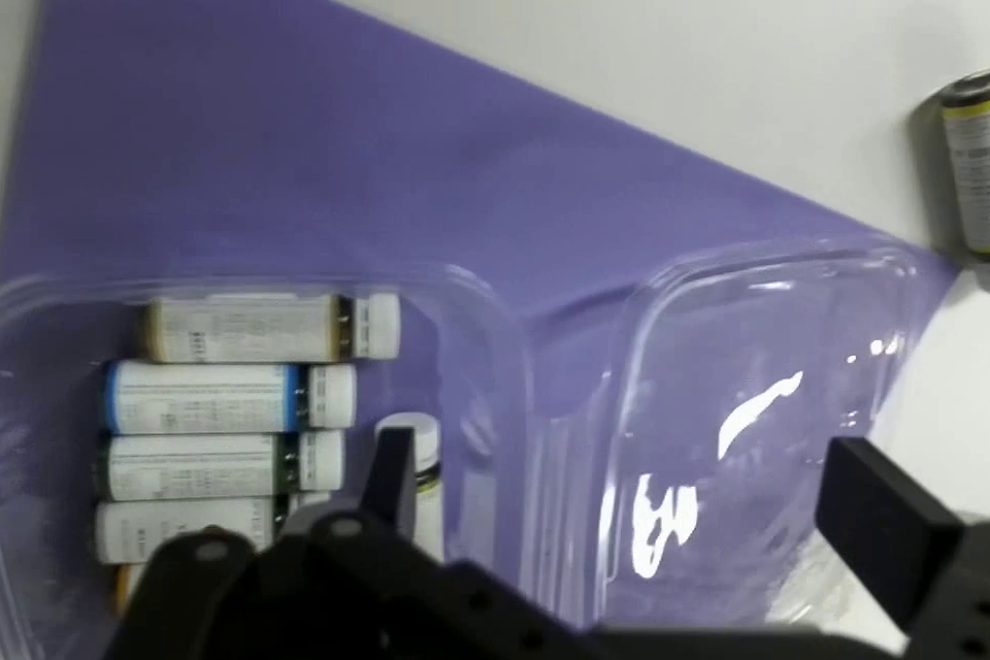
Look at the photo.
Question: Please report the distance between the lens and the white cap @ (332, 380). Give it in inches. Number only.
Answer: 9.6

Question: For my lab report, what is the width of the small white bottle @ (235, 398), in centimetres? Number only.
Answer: 2.1

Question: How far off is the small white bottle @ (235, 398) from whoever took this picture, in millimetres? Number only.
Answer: 236

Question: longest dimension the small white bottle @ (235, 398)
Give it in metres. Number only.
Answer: 0.075

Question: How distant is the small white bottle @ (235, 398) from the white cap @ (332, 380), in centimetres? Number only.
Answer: 3.0

